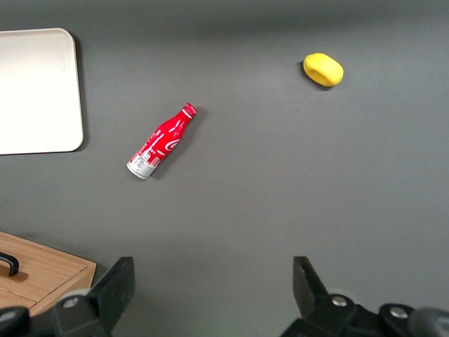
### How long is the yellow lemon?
0.084 metres

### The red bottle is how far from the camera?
0.555 metres

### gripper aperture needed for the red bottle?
0.050 metres

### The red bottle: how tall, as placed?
0.051 metres

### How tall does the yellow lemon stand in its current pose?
0.049 metres

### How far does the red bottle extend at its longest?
0.190 metres

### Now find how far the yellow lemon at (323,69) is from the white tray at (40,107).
0.624 metres

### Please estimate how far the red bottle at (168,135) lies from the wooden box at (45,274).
0.372 metres

